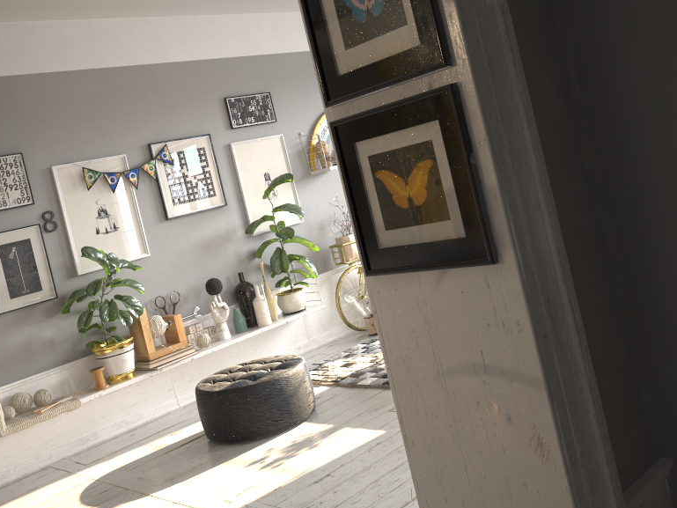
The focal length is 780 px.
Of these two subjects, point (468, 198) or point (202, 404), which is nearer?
point (468, 198)

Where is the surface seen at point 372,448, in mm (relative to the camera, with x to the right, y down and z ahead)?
(177, 1003, 4130)

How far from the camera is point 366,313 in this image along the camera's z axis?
678 cm

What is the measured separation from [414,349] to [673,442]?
0.65 metres

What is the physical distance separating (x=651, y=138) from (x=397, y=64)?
59 cm

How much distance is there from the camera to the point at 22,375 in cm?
521

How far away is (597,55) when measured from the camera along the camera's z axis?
174cm

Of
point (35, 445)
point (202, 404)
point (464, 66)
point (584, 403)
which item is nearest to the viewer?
point (464, 66)

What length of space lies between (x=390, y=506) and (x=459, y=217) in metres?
2.17

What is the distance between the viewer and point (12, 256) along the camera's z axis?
17.1ft

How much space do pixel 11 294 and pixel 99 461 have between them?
1.24 m

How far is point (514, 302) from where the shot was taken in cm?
153

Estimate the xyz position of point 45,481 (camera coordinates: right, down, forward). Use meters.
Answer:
(-1.82, 1.40, 4.92)

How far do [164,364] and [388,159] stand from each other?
4.24 meters

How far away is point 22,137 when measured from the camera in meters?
5.32

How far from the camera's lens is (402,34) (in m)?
1.54

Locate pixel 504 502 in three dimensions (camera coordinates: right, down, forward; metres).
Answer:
(0.35, 0.51, 1.67)

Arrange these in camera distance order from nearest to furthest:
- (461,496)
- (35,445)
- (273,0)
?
(461,496) → (35,445) → (273,0)

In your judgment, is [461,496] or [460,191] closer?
[460,191]

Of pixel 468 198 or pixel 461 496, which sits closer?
pixel 468 198

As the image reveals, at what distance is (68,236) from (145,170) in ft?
2.60

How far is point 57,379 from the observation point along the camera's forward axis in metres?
5.37

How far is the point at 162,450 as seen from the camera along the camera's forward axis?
4976mm
